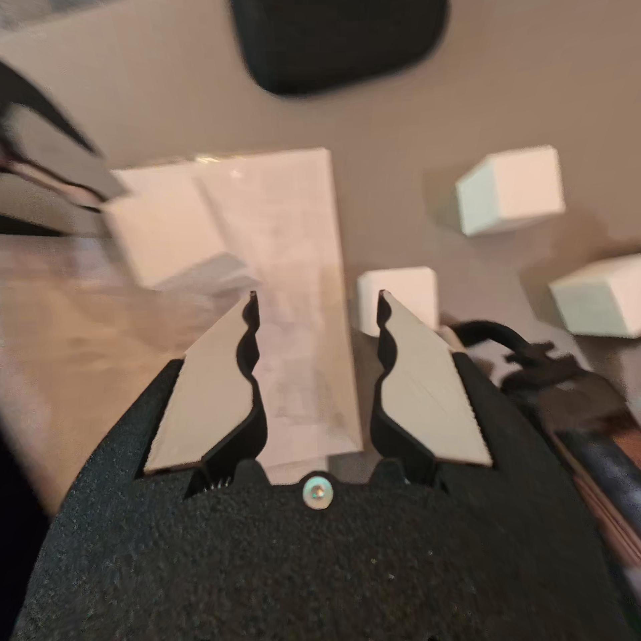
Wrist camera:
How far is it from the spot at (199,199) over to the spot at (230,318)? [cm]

Approximately 8 centimetres.

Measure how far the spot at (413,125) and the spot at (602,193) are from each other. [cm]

Approximately 19 centimetres.

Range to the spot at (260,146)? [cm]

Approximately 24 centimetres.

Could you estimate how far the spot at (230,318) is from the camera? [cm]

Approximately 11 centimetres.

